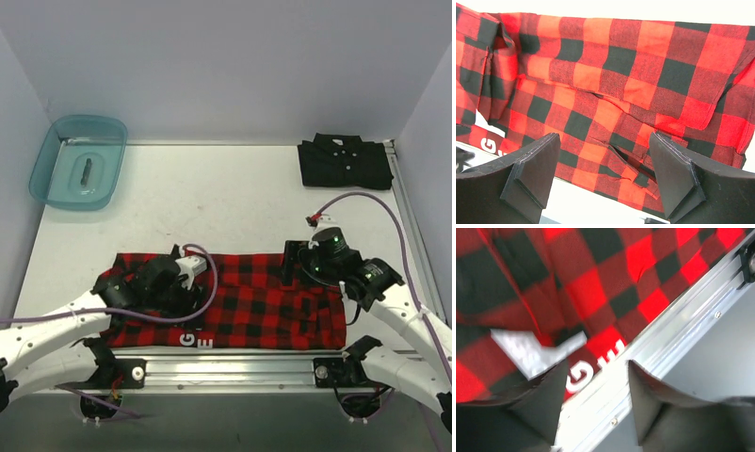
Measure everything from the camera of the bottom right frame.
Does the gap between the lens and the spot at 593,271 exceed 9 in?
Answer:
No
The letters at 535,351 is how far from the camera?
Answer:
18.2 cm
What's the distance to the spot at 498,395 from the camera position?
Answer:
7.7 cm
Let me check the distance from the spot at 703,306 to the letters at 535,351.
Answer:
25.2 cm
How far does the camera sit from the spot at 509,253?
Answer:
14.0 cm
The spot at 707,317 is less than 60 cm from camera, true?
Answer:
Yes
